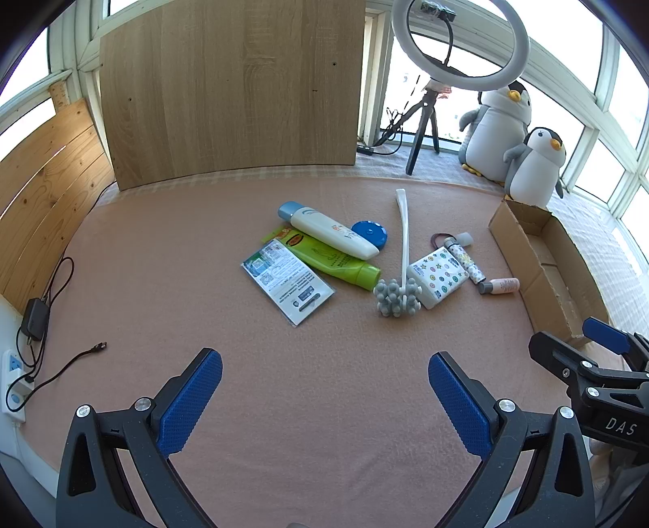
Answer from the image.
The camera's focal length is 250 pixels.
The depth of the spot at (393, 254) is 322 millimetres.
The range from the camera to the spot at (210, 188) is 404 millimetres.
In the comparison between the spot at (452, 351) and the spot at (162, 221), the closer to the camera is the spot at (452, 351).
The spot at (209, 217) appears at a camera distance of 353 millimetres.
Along the camera's viewing axis, the spot at (481, 213) is 399 millimetres out.
The spot at (254, 216) has a depth from the camera of 357 millimetres.
The spot at (254, 216) and the spot at (209, 217) sit about 74 millimetres from each other.
